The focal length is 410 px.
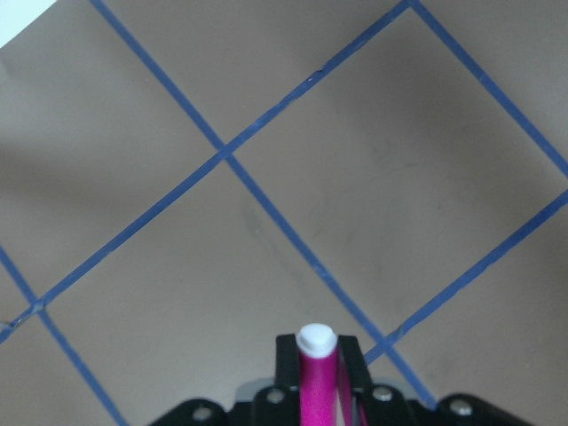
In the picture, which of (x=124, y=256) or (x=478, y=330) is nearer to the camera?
(x=478, y=330)

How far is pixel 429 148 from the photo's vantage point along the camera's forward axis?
0.394 meters

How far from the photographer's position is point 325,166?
40.0 cm

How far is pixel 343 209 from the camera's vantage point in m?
0.396

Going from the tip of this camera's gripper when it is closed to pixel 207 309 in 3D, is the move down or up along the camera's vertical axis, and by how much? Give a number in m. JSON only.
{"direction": "down", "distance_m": 0.035}

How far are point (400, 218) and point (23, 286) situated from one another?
1.240ft

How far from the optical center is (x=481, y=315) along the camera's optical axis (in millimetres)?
382

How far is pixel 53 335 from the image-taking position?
1.333ft

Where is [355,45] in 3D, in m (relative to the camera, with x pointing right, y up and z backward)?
(0.068, 0.165, -0.406)

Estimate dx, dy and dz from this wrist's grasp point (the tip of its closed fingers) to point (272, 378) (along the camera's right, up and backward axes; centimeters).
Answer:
(-2.5, -9.6, -22.3)

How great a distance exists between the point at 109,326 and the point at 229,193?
0.174 m

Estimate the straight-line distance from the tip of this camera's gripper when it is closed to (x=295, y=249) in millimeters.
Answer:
237

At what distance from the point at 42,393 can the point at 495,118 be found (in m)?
0.514

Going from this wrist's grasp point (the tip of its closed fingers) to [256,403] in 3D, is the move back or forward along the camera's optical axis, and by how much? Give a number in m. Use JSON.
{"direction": "back", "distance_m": 0.050}

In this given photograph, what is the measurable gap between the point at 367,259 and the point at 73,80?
13.67 inches

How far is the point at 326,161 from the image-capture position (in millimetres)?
400

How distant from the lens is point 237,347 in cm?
39.4

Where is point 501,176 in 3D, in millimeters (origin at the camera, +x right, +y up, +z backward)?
(203, 35, -388)

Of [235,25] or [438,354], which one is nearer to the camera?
[438,354]

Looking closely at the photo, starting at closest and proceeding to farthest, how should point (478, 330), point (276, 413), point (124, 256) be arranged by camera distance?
point (276, 413)
point (478, 330)
point (124, 256)

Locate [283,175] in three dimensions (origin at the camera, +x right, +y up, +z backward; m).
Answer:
(-0.002, 0.037, -0.402)

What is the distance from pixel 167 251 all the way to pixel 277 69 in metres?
0.209

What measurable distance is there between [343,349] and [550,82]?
15.07 inches

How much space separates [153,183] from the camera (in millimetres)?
410

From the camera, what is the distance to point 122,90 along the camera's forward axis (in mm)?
418

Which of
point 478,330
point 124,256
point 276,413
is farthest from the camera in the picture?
point 124,256
